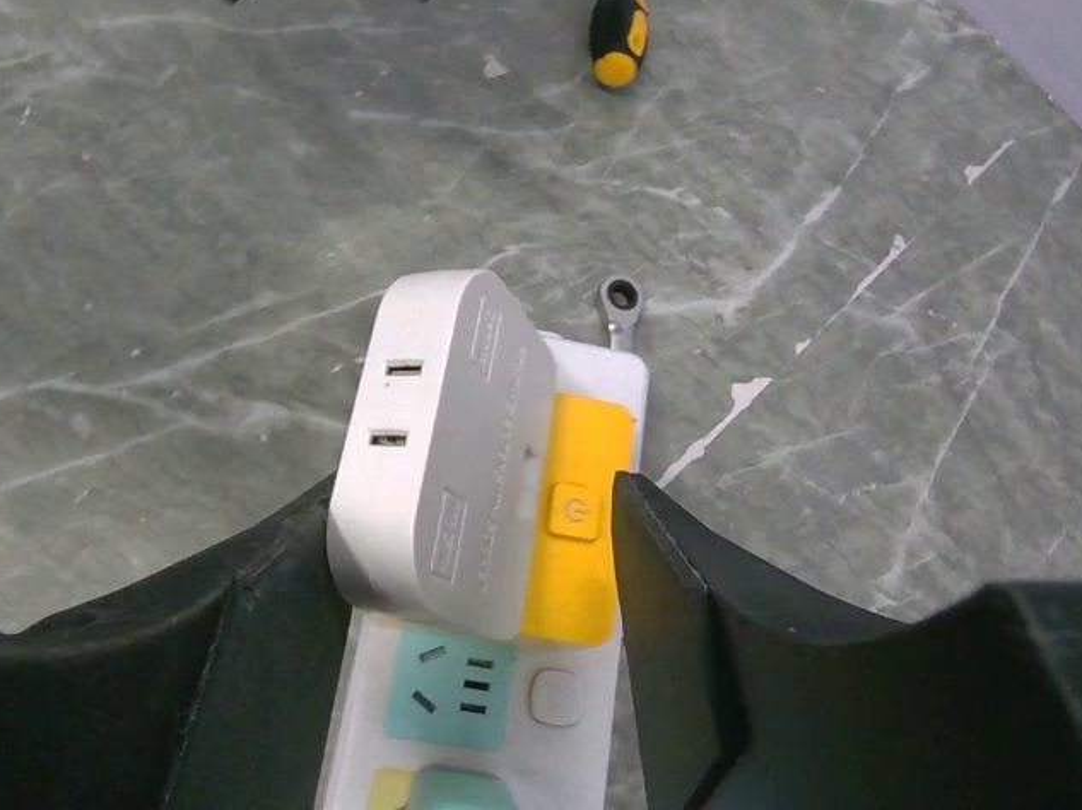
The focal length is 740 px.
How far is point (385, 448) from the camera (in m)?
0.125
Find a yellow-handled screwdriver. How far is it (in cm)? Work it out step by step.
Location: (609, 62)
Endpoints: (588, 39), (646, 39)
Size in pixels = 646 − 588 = 58 px
Actual size ≈ 2.5 cm
Depth = focal length × actual size / size in pixels = 740 × 2.5 / 58 = 31.9 cm
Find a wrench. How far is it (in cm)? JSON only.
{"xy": [619, 296], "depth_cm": 30.4}
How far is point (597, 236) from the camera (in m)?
0.310
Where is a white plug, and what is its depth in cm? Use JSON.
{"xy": [448, 434], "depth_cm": 12.7}
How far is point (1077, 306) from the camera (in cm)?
36.9
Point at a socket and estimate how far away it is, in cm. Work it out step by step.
Location: (453, 669)
Endpoints: (393, 681), (508, 700)
Size in pixels = √((508 − 393)² + (700 − 681)²) = 117 px
Actual size ≈ 3.3 cm
Depth = focal length × actual size / size in pixels = 740 × 3.3 / 117 = 20.9 cm
